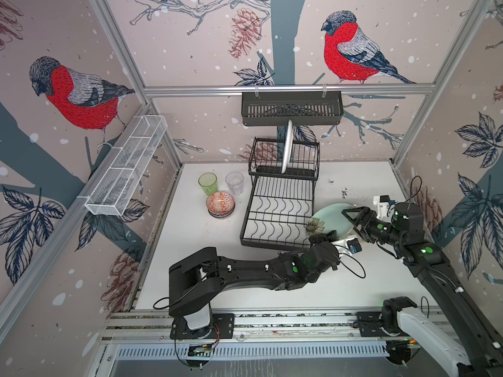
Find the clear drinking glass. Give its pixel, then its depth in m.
(234, 180), 1.129 m
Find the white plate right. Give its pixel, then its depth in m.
(288, 145), 0.783 m
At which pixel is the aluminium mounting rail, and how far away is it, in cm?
(398, 326), 63.8 cm
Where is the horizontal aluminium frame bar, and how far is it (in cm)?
(241, 91), 92.7 cm
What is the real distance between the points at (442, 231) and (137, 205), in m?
1.249
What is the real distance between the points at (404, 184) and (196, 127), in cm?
109.7
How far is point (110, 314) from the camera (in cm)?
77.2
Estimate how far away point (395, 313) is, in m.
0.646
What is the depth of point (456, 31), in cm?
80.3
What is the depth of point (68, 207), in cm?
61.8
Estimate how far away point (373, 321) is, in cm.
74.8
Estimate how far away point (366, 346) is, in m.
0.714
